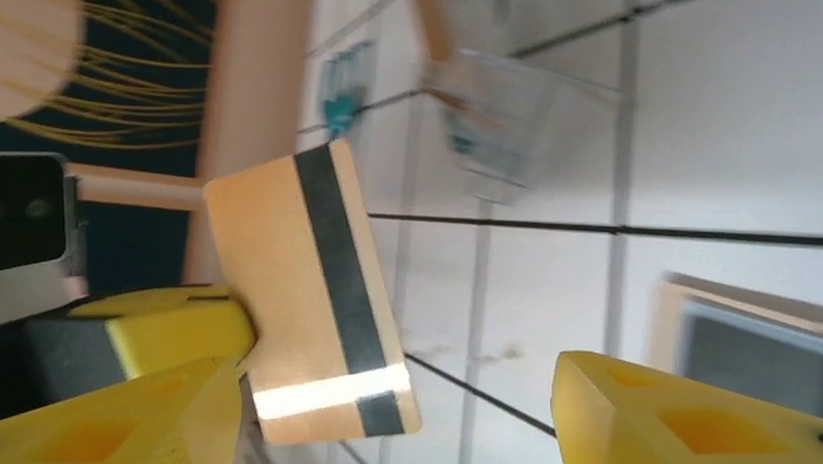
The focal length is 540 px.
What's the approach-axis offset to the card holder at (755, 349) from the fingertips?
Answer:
68 mm.
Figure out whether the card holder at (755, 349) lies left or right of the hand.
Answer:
Confirmed: right.
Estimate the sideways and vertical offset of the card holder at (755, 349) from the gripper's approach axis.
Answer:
It's 122 mm right and 57 mm down in the gripper's frame.
